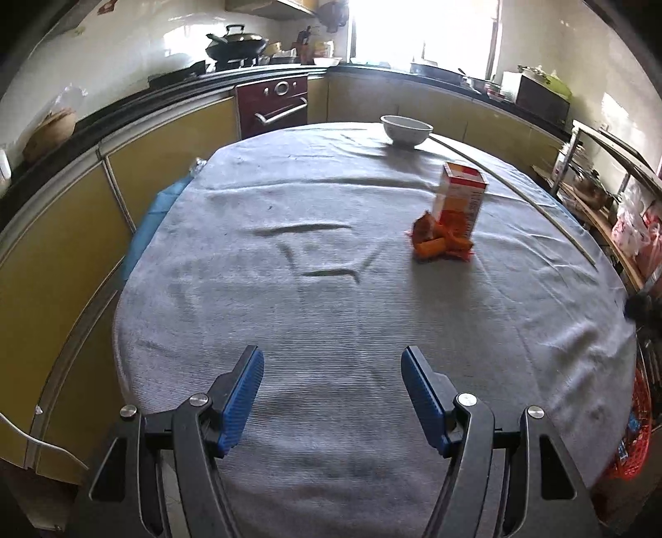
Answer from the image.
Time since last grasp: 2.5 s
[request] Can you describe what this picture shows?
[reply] A two-jawed gripper faces a table covered with a grey cloth in a kitchen, with a bowl, a carton, a crumpled orange wrapper and a long thin stick on the table.
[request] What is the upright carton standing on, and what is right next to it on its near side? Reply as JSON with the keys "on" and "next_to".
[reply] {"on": "grey cloth-covered table", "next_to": "crumpled orange wrapper"}
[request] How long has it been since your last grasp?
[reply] It has been 2.5 s since the last grasp.
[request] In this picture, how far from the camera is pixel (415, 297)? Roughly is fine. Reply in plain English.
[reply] Around 22 cm.
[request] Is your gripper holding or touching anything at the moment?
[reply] No, the gripper is open and there is nothing between its jaws.
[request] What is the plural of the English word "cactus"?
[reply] Cacti or cactuses
